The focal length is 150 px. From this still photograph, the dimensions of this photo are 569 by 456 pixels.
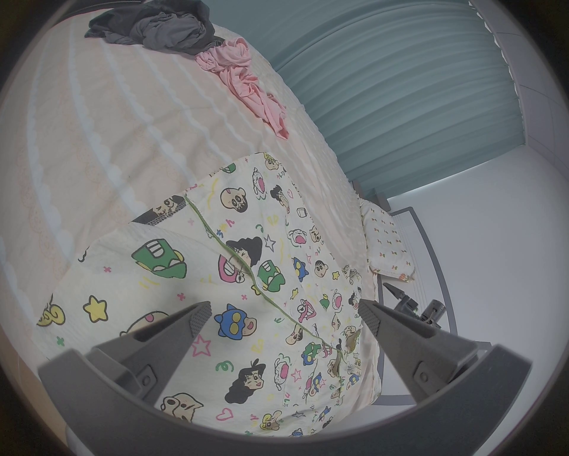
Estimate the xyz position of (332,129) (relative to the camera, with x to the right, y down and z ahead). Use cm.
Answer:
(44.1, -89.7, 121.5)

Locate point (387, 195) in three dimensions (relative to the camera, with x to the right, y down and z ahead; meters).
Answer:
(1.186, -0.369, 1.522)

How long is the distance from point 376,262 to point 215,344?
0.922 metres

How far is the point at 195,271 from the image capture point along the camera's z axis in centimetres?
13.2

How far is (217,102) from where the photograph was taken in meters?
0.254

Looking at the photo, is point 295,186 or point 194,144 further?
point 295,186

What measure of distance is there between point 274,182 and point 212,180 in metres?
0.144

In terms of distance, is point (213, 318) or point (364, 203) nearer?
point (213, 318)

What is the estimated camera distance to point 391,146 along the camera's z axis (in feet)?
3.789

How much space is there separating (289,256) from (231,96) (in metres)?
0.411

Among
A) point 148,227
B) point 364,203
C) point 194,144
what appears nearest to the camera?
point 148,227

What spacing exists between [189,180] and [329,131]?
1450mm

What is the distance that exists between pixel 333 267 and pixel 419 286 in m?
0.875

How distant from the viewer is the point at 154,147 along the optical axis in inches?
5.59

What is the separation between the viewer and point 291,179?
0.380 m

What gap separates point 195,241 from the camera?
14.7 cm

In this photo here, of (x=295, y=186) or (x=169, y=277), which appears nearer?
(x=169, y=277)

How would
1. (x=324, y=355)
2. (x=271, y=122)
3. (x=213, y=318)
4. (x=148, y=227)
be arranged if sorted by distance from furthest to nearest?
(x=271, y=122), (x=324, y=355), (x=213, y=318), (x=148, y=227)

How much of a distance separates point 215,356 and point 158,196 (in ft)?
0.600

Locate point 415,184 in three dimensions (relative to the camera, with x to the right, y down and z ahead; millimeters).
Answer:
(1448, -477, 1327)

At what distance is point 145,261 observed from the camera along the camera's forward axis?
0.095 meters

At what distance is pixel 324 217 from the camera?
18.31 inches

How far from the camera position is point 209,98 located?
0.240 meters
